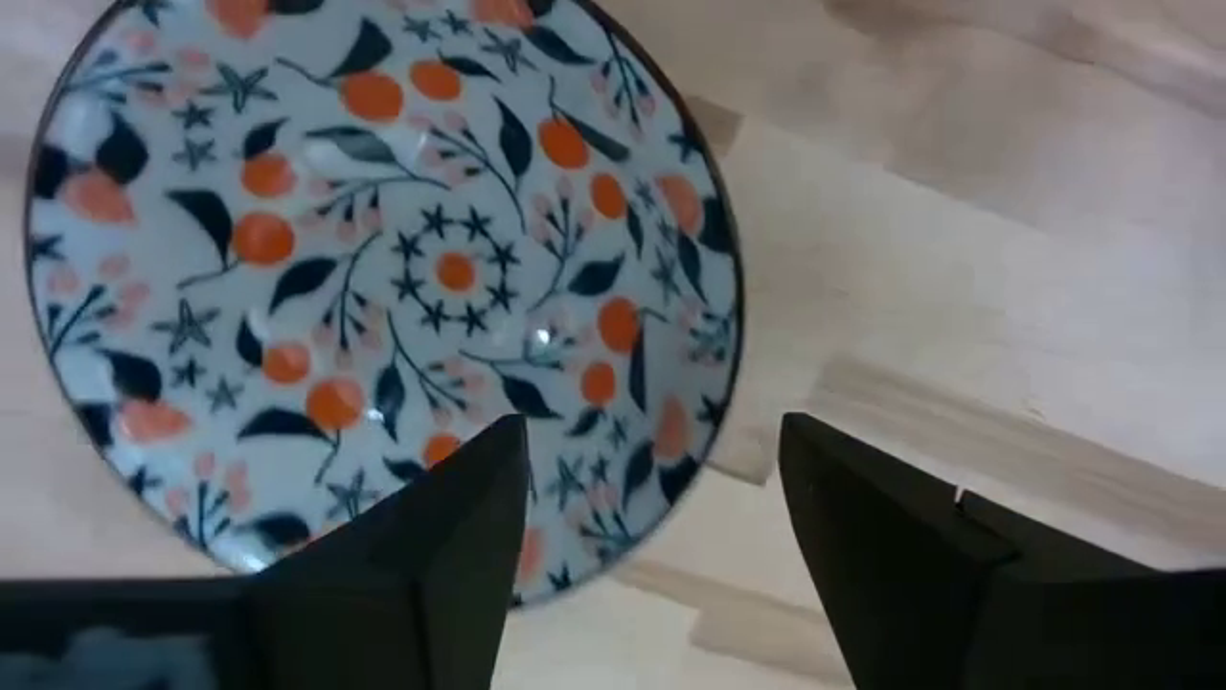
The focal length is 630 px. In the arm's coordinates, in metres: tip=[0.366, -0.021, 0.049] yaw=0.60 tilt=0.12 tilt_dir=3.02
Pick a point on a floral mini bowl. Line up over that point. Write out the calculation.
Floral mini bowl: at (385, 271)
Where the gripper would land: (671, 445)
Offset right in the picture: about -0.069 m
Offset up in the picture: about 0.024 m
Picture right, in the arm's axes = (cos(yaw), sin(yaw)) = (cos(0.60), sin(0.60)) = (0.825, 0.565)
Picture up, in the arm's axes = (-sin(yaw), cos(yaw)) = (-0.565, 0.825)
Move = offset right * picture right + offset up * picture up = -0.069 * (0.825, 0.565) + 0.024 * (-0.565, 0.825) = (-0.070, -0.019) m
Target = tip + move = (0.366, -0.021) + (-0.070, -0.019) = (0.296, -0.040) m
Distance to move = sqrt((-0.070)^2 + (-0.019)^2) = 0.073 m
Lined up before moving (within 0.02 m)? 0.073 >= 0.02, so no
